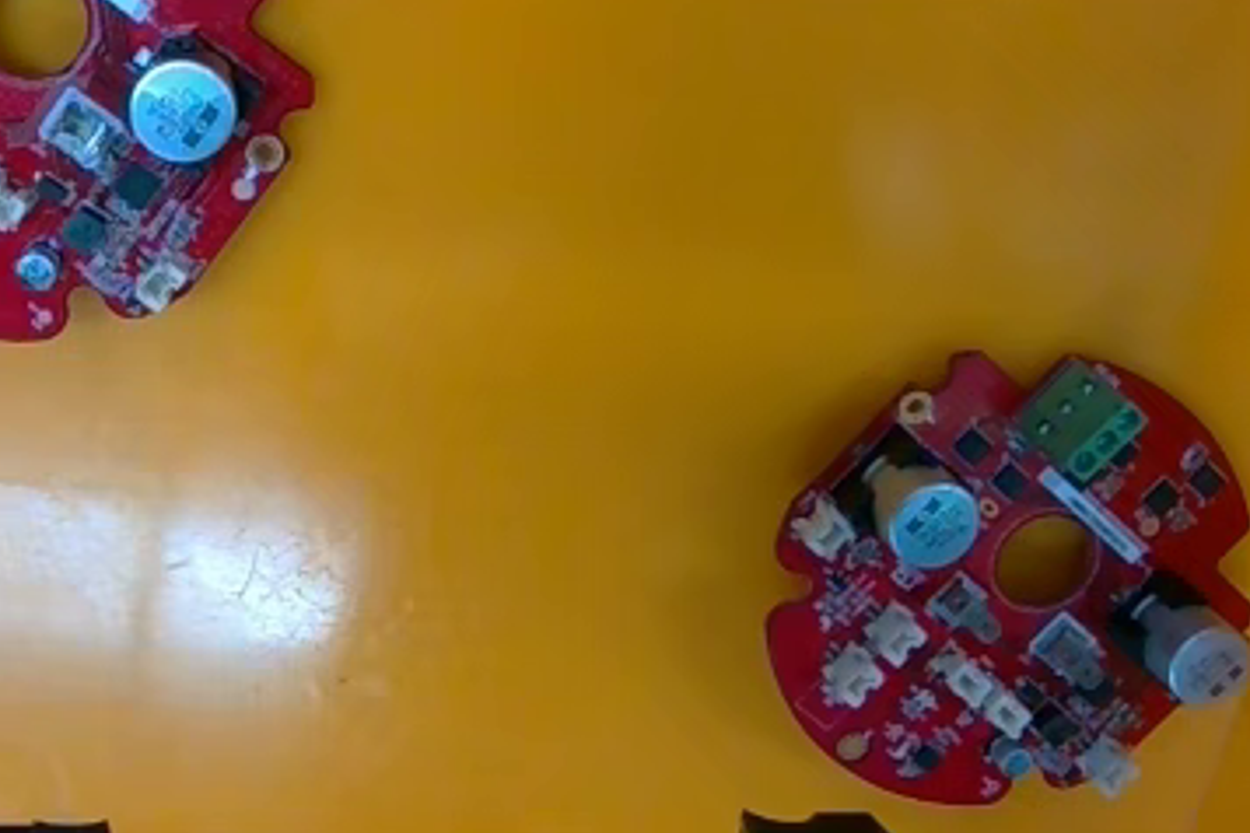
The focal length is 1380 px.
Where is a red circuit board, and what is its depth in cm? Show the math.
Location: (1153, 495)
Edge pixels: (854, 770), (1161, 393)
Apparent size = sqrt((1161 - 854)**2 + (770 - 393)**2) = 486 px
Physical size ~ 9.0 cm
Depth = focal length * physical size / apparent size = 1380 * 9.0 / 486 = 25.6 cm
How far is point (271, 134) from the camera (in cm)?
22.4
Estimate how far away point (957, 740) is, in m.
0.26
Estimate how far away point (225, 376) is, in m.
0.25
